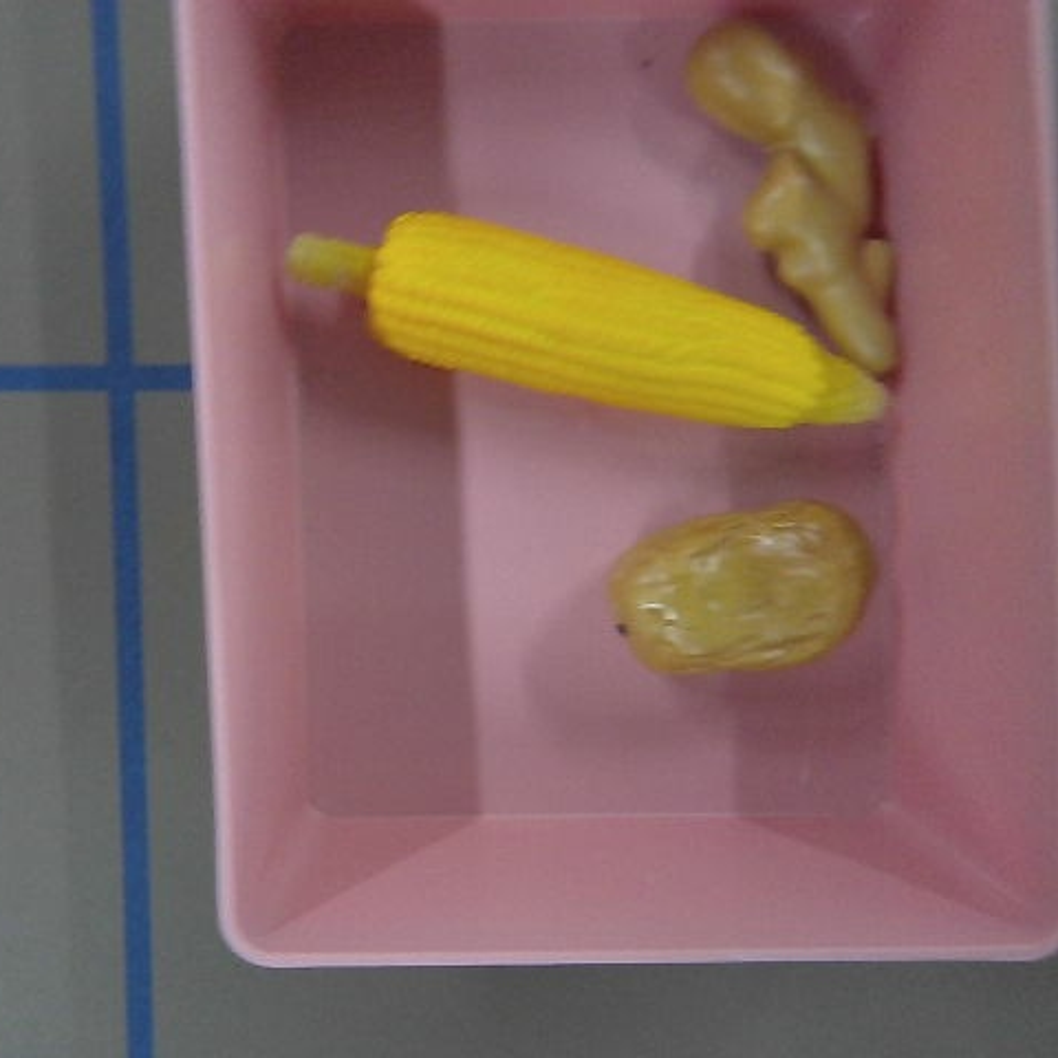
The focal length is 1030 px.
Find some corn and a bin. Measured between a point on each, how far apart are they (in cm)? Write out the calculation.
Corn: at (607, 325), depth ≈ 32.9 cm
Bin: at (483, 664), depth ≈ 38.5 cm
Difference across the image ≈ 12.2 cm
Depth difference = 38.5 - 32.9 = 5.6 cm
Total distance = √(difference across the image² + depth difference²) = √(12.2² + 5.6²) = 13.4 cm
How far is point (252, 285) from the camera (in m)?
0.329
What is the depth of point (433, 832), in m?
0.376
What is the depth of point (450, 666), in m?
0.385
